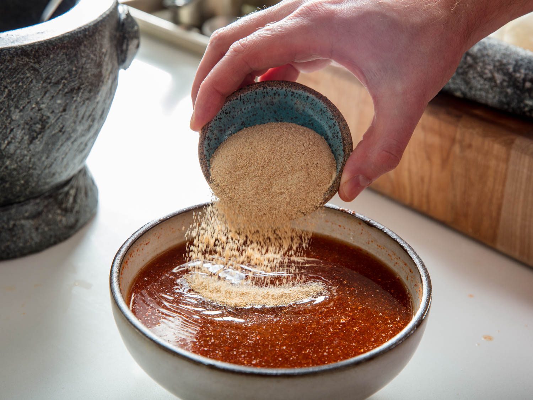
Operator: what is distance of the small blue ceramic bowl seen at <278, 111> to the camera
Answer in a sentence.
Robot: In camera coordinates, the small blue ceramic bowl seen at <278, 111> has a depth of 50.6 cm.
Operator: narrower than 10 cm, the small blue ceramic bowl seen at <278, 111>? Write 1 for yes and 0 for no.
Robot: 1
